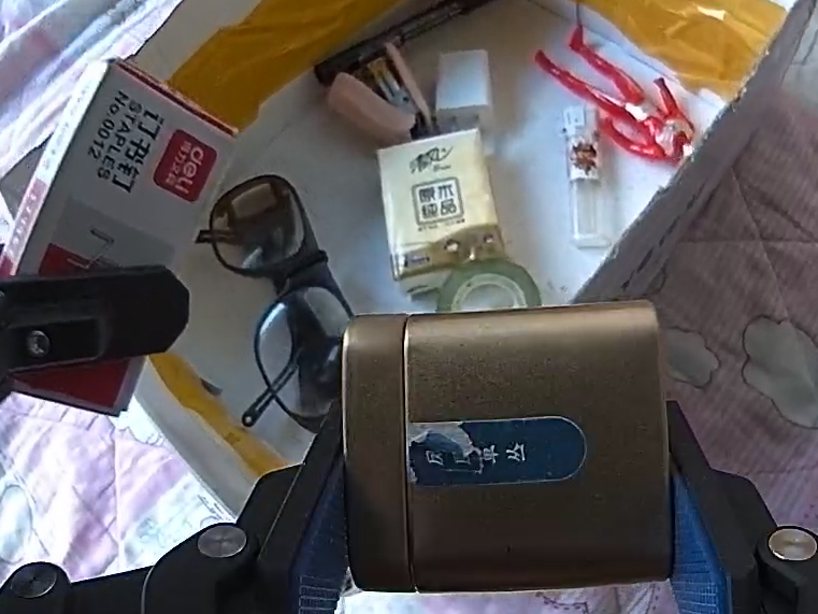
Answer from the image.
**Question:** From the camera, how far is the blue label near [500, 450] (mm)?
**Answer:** 97 mm

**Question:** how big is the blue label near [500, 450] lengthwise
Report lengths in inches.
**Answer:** 1.1 in

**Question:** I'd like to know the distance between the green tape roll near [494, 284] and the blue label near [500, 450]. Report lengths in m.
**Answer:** 0.205 m

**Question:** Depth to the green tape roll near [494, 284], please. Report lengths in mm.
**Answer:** 301 mm

